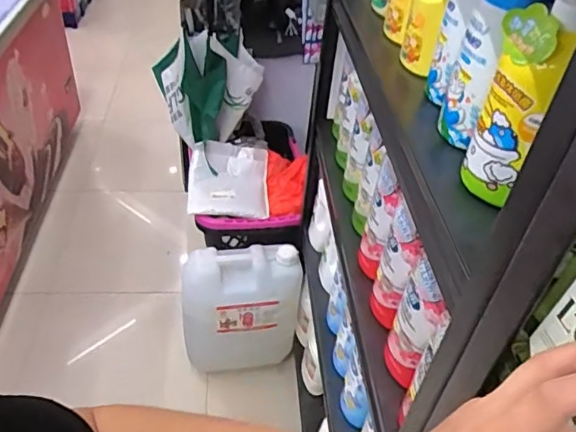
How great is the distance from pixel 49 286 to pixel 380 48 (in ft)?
5.606

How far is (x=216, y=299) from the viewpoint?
60.96 inches

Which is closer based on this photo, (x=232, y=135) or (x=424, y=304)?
(x=424, y=304)

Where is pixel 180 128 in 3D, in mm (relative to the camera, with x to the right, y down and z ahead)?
(-390, -318, 1918)

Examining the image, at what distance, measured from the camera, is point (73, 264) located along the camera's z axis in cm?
216.9

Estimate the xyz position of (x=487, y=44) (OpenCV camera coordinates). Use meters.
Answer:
(0.216, -0.186, 0.588)

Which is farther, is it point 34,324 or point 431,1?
point 34,324

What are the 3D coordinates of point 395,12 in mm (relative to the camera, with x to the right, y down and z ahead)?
(176, -335, 885)

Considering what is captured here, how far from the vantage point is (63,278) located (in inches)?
84.16

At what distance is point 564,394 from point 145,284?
6.568 ft

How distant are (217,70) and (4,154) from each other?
0.904 m

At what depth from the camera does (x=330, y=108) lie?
1337 mm

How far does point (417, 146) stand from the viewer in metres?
0.750

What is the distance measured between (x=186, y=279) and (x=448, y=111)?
1077 mm

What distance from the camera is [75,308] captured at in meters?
2.129

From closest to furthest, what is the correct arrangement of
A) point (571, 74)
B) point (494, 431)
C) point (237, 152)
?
point (494, 431)
point (571, 74)
point (237, 152)

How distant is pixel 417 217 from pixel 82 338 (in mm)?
1846

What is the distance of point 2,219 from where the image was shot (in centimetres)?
192.7

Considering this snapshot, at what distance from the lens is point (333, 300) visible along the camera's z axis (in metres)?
1.268

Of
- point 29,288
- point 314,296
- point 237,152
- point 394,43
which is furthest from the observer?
point 29,288

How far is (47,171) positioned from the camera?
2.461 metres

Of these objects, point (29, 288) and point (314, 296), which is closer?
point (314, 296)

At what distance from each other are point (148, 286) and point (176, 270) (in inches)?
5.29
